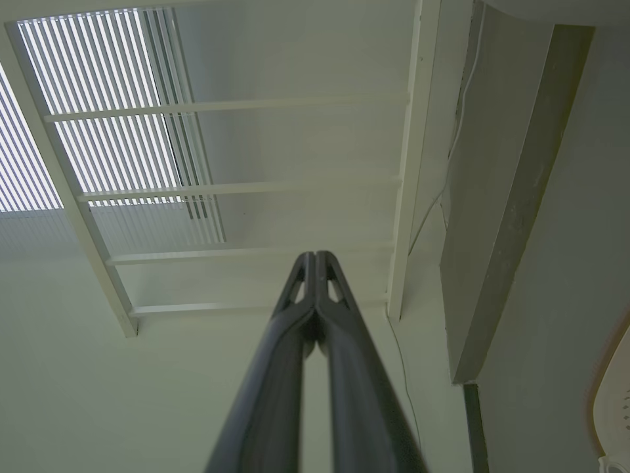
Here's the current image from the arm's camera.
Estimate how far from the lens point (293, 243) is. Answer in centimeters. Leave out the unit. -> 107.0
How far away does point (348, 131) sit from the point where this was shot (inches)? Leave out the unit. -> 36.8
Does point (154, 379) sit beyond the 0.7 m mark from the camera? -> Yes.
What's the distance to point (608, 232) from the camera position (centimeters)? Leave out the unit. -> 52.5
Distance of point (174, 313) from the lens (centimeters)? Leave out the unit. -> 105.4
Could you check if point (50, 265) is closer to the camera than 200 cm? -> Yes.
